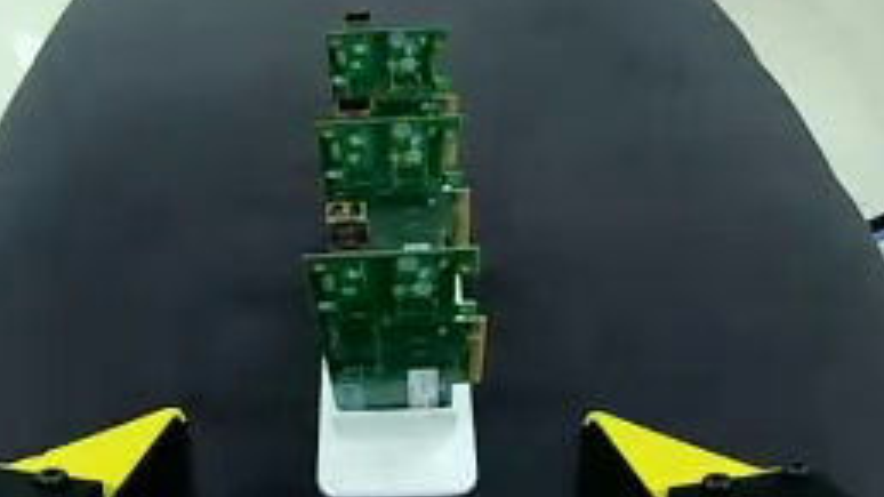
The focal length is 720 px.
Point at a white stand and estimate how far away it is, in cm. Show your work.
Location: (402, 450)
Edges: (320, 431), (471, 431)
Span in pixels = 471 - 320 = 151 px
Real span ≈ 7.9 cm
Depth = focal length × real span / span in pixels = 720 × 7.9 / 151 = 37.7 cm
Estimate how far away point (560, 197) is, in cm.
49.0
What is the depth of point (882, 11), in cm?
226.8
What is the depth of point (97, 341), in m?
0.406
